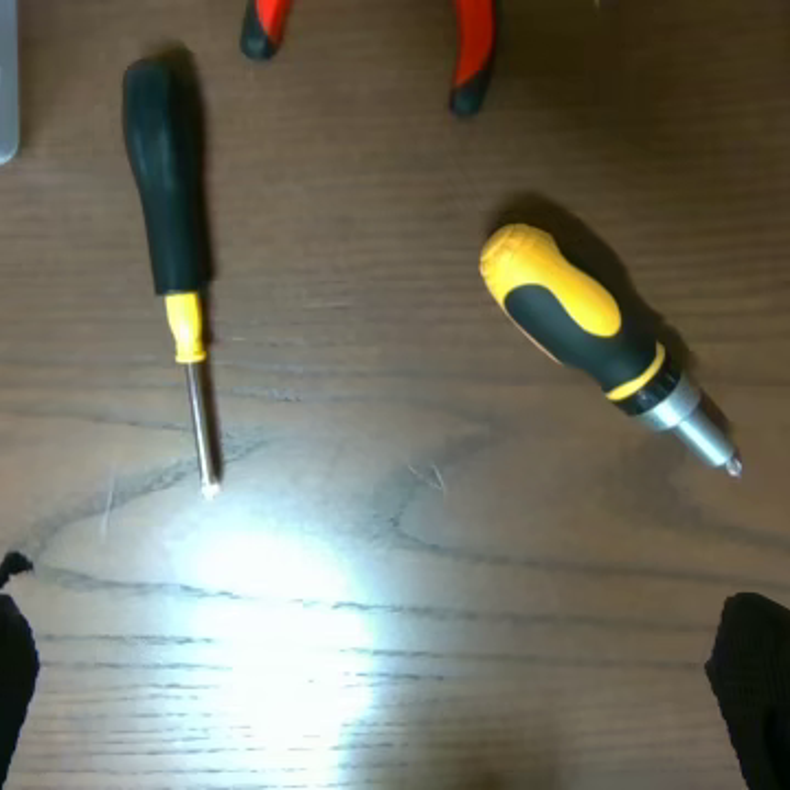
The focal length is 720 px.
Q1. How far ahead of the fingertips, along the gripper's axis, is the stubby yellow-and-black screwdriver near (565, 310)?
A1. 13.8 cm.

Q2. I'm trying to aim at the stubby yellow-and-black screwdriver near (565, 310) — tell me the sideways and up/down shift.
A2. Right by 6.0 cm / up by 0.3 cm.

